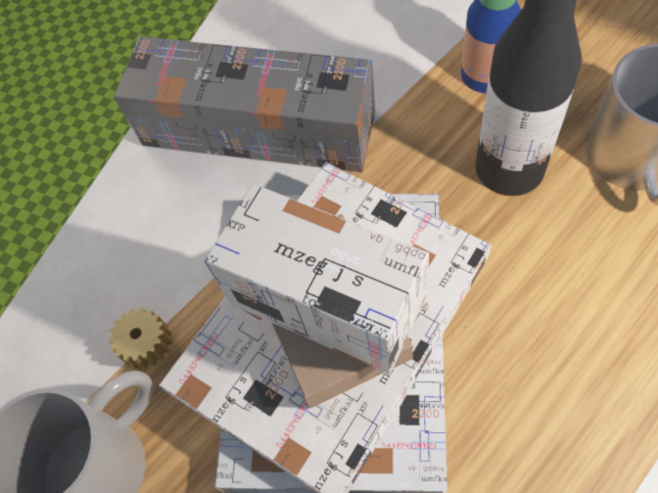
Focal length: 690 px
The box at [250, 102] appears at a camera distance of 56 cm.
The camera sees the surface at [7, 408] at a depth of 44 cm.
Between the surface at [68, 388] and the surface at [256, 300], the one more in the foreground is the surface at [256, 300].
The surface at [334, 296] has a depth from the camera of 39 cm.
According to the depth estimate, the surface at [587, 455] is 48 cm from the camera.
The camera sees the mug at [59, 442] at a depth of 52 cm.
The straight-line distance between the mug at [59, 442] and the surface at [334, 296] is 27 cm.
